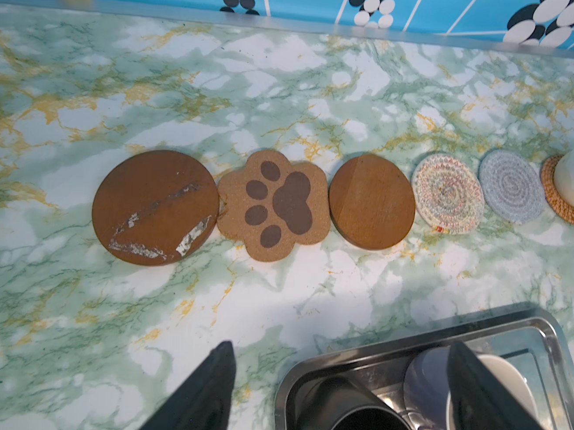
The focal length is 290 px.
What's the z-distance of the spot at pixel (529,370) from the camera?
a) 59.4 in
b) 12.6 in
c) 5.8 in
d) 27.3 in
b) 12.6 in
Need the closer of the spot at pixel (187,399) and the coasters seen at (372,201) to the camera.
a) the spot at pixel (187,399)
b) the coasters seen at (372,201)
a) the spot at pixel (187,399)
Tell me the distance between the camera and the spot at pixel (93,131).
a) 9.1 in
b) 13.4 in
c) 6.2 in
d) 19.6 in
b) 13.4 in
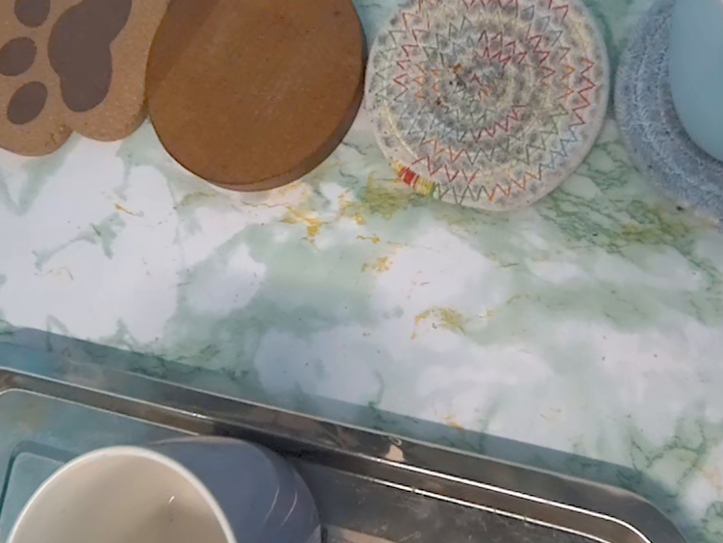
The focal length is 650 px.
What's the z-distance of the lavender mug seen at (275,523) from the camera?
a) 13.7 in
b) 8.9 in
c) 21.2 in
b) 8.9 in
Need the closer of the spot at pixel (186,41) and the metal tray seen at (474,534) to the camera.
a) the metal tray seen at (474,534)
b) the spot at pixel (186,41)
a) the metal tray seen at (474,534)
Tell me the distance between the camera and the spot at pixel (546,347).
a) 7.1 in
b) 4.9 in
c) 10.4 in
c) 10.4 in
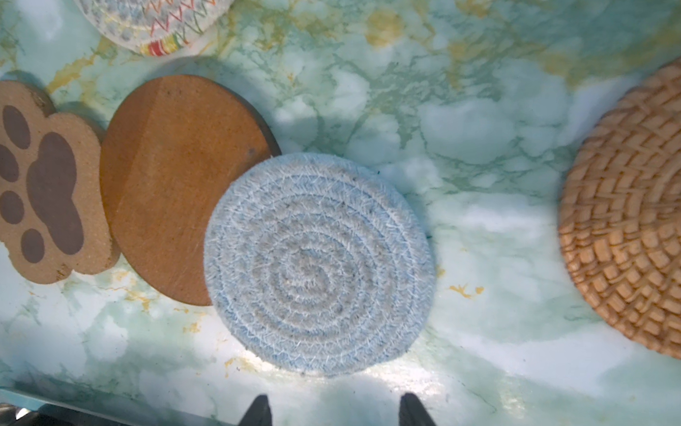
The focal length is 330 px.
What's the z-distance of the spot at pixel (526,96) from the camera?
a) 5.1 in
b) 3.4 in
a) 5.1 in
Need the closer of the spot at pixel (50,13) and the spot at pixel (398,341) to the camera.
a) the spot at pixel (50,13)
b) the spot at pixel (398,341)
b) the spot at pixel (398,341)
Tell me the distance between the camera and the grey-blue coaster seen at (317,266).
a) 1.8 in
b) 3.9 in
c) 5.8 in
d) 2.7 in
c) 5.8 in
